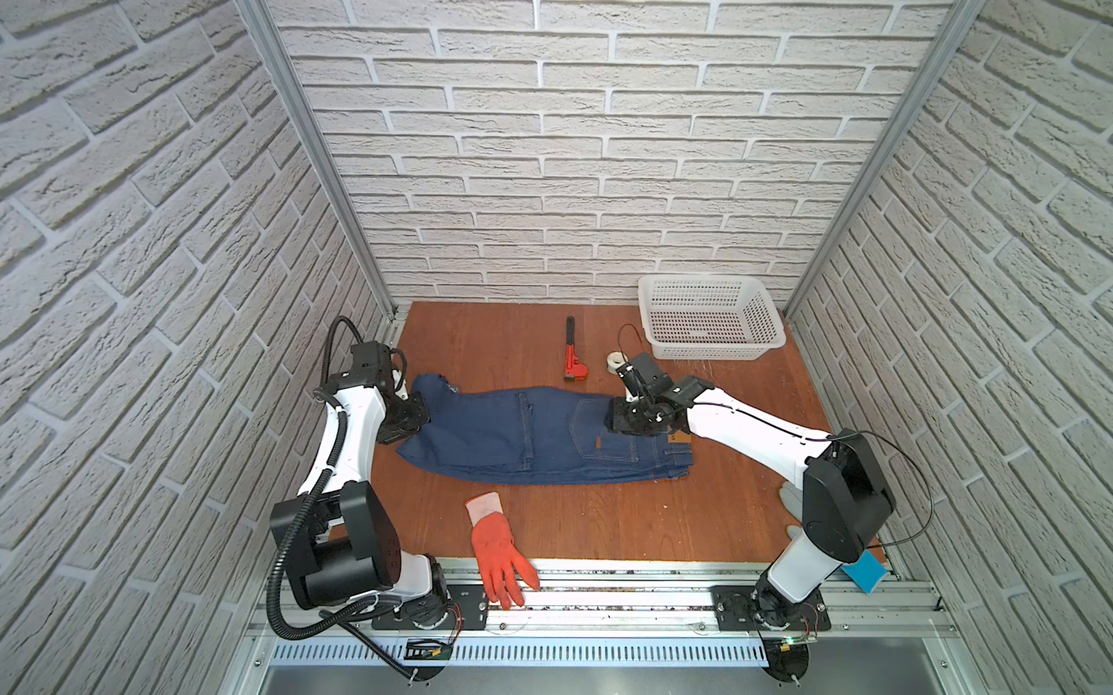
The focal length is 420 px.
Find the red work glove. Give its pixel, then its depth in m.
(502, 566), 0.783 m
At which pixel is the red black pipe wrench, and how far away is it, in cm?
(574, 370), 109.1 cm
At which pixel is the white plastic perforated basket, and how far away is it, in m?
(730, 317), 1.240 m
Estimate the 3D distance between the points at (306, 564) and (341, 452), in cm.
11.4
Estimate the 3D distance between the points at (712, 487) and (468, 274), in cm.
83.5
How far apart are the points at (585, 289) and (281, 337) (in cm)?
75.0
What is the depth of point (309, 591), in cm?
42.5
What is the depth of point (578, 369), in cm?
109.6
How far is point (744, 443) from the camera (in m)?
0.566
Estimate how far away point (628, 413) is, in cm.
78.3
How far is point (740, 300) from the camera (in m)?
1.232
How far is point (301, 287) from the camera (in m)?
0.864
